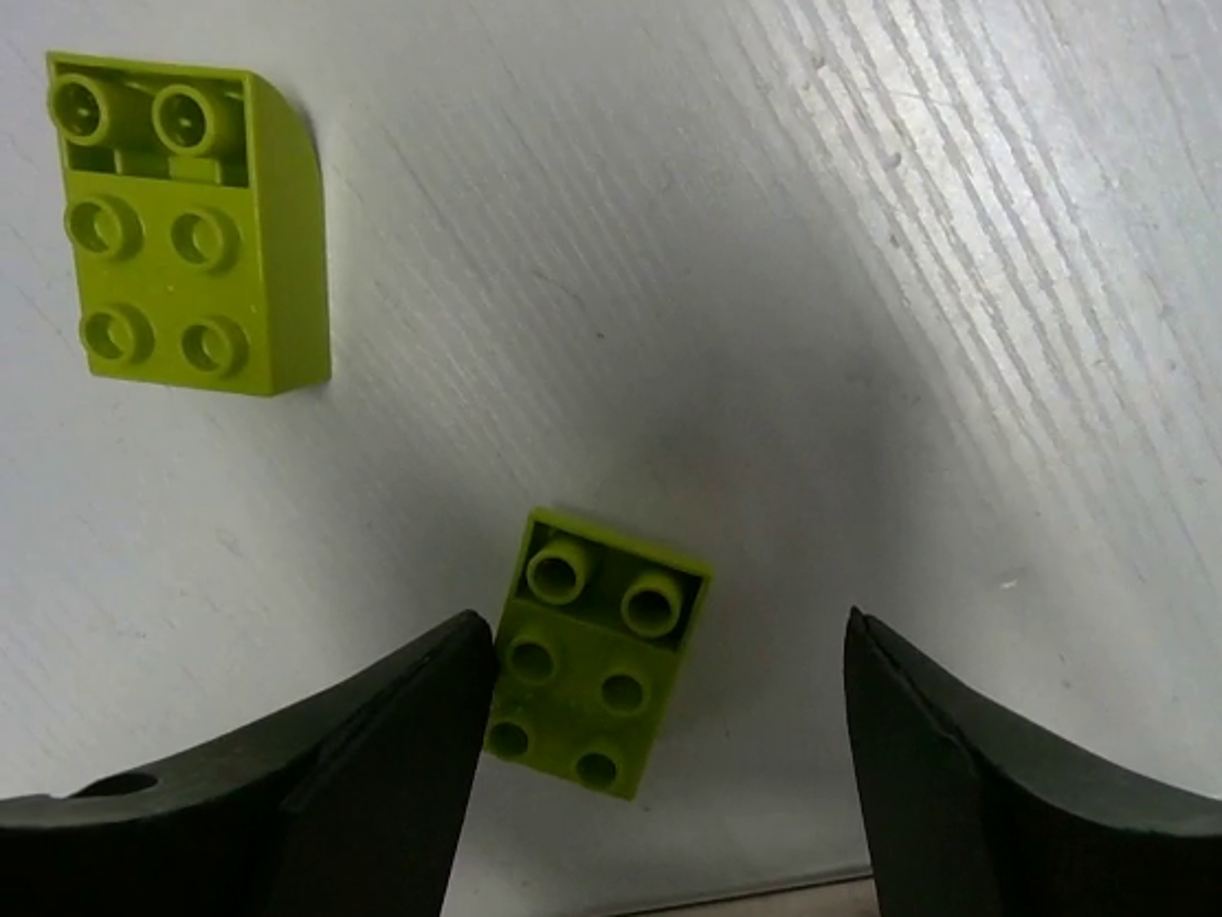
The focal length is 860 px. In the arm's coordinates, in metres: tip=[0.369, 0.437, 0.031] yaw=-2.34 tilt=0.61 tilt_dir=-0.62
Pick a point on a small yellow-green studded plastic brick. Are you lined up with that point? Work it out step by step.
Small yellow-green studded plastic brick: at (598, 656)
Spot straight below the gripper: (667, 631)
Offset right in the picture ≈ -0.011 m
Offset up in the picture ≈ -0.002 m
Picture right, in the arm's axes = (cos(yaw), sin(yaw)) = (cos(-2.34), sin(-2.34)) = (-0.696, -0.718)
Picture up, in the arm's axes = (-sin(yaw), cos(yaw)) = (0.718, -0.696)
Move = offset right * picture right + offset up * picture up = -0.011 * (-0.696, -0.718) + (-0.002) * (0.718, -0.696) = (0.006, 0.009) m
Goal = tip + move = (0.369, 0.437) + (0.006, 0.009) = (0.375, 0.446) m
Distance to move = sqrt(0.006^2 + 0.009^2) = 0.011 m
Lined up (within 0.02 m)? 0.011 < 0.02, so yes
